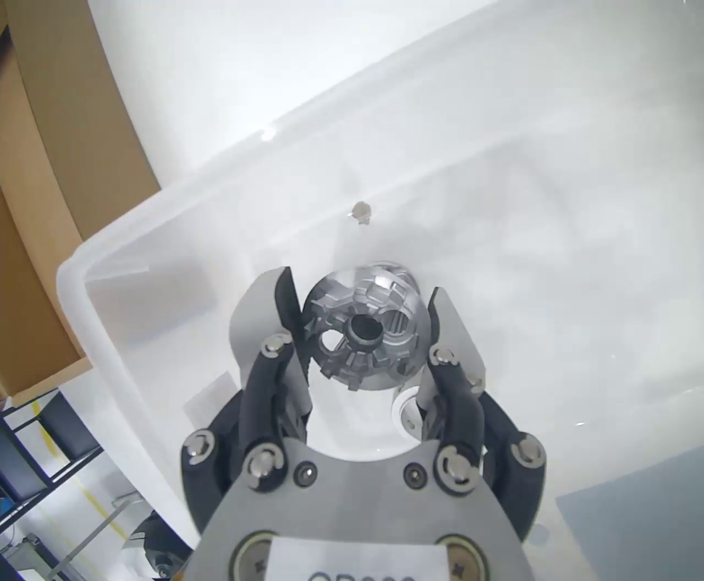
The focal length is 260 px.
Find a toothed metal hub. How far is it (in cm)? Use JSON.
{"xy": [372, 309], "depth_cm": 10.7}
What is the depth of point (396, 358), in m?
0.109
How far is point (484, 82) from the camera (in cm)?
11.9
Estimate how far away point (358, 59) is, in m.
0.129
